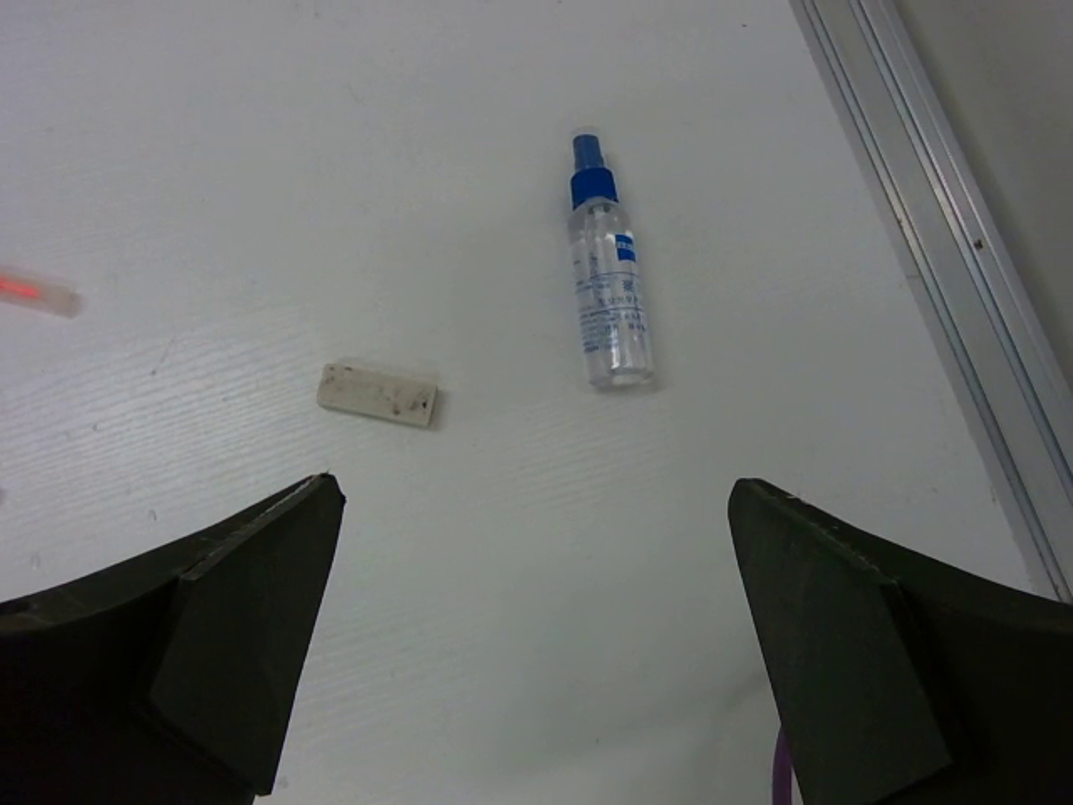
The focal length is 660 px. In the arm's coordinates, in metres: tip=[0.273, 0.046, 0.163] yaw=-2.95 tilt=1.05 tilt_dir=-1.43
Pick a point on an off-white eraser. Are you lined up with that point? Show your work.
Off-white eraser: pixel (352, 389)
Where the gripper would land, going straight down: (506, 512)
Gap right in the picture ≈ -0.072 m
Gap up in the picture ≈ 0.056 m
Picture right, in the arm's axes = (cos(yaw), sin(yaw)) = (cos(-2.95), sin(-2.95)) = (-0.982, -0.190)
Picture up, in the arm's axes = (-sin(yaw), cos(yaw)) = (0.190, -0.982)
Move = gap right * picture right + gap up * picture up = -0.072 * (-0.982, -0.190) + 0.056 * (0.190, -0.982) = (0.081, -0.041) m
Goal = tip + move = (0.273, 0.046) + (0.081, -0.041) = (0.354, 0.005) m
Length of the move = sqrt(0.081^2 + (-0.041)^2) = 0.091 m
Lined up (within 0.02 m)? 0.091 >= 0.02, so no
